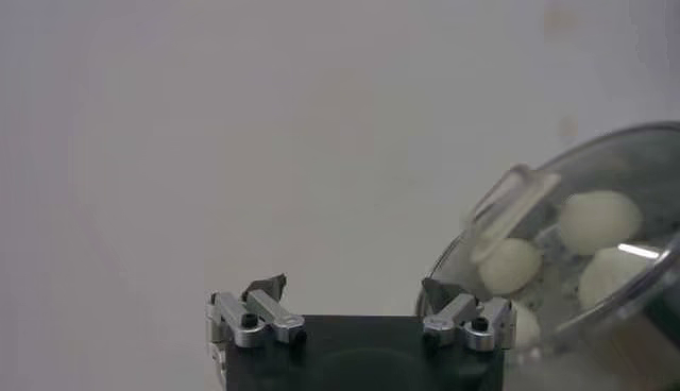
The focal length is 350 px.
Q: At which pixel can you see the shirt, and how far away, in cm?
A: I can't tell, because I don't see any shirt.
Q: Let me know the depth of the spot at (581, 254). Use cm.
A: Approx. 38.0 cm
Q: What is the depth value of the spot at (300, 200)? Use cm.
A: Approx. 65.6 cm
